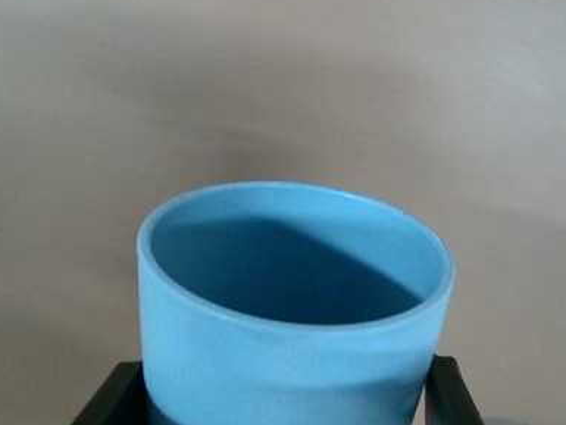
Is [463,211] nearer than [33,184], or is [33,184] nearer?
[463,211]

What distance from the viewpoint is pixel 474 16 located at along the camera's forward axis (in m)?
0.25

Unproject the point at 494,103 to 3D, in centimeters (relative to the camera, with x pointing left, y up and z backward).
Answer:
(-10.1, 5.2, -26.3)

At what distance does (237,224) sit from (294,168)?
0.402ft

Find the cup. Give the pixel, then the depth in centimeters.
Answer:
(293, 361), 11.4 centimeters

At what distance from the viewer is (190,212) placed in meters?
0.16

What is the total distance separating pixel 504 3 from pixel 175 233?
0.625 feet

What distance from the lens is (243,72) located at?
0.28 m

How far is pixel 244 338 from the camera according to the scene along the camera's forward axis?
114mm

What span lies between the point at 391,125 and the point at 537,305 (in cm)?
11.8

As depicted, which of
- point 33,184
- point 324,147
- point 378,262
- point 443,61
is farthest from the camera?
point 33,184

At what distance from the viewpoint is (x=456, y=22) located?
256 millimetres

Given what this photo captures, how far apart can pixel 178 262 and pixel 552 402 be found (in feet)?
0.77

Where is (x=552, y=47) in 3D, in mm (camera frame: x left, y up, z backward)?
(-125, 77, -251)

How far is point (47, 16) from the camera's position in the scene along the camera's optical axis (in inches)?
11.50

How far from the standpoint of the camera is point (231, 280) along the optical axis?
176 millimetres

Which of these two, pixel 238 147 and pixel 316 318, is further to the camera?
pixel 238 147

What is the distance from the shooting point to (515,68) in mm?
256
